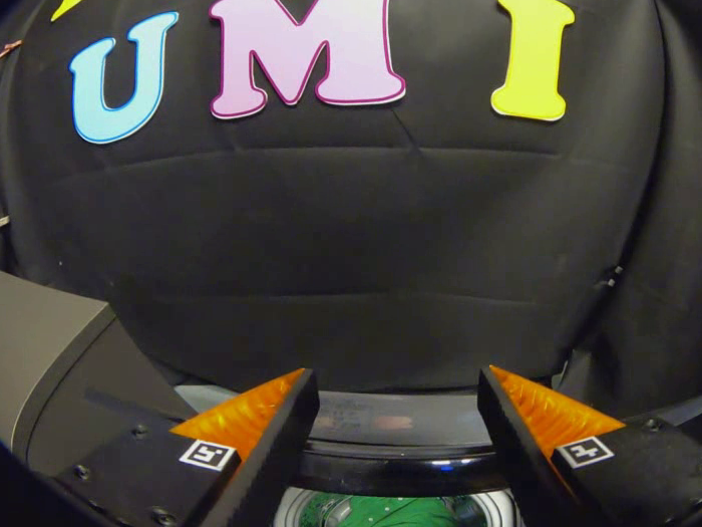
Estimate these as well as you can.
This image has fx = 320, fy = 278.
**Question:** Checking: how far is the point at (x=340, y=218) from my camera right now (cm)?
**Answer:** 64.0

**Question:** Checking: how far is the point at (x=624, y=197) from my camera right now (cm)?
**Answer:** 54.5

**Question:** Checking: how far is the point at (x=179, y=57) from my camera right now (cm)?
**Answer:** 45.1

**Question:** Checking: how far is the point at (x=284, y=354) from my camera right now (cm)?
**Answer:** 87.7

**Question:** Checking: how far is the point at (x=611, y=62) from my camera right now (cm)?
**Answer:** 36.9

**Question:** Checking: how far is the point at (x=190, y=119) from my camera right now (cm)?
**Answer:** 53.5

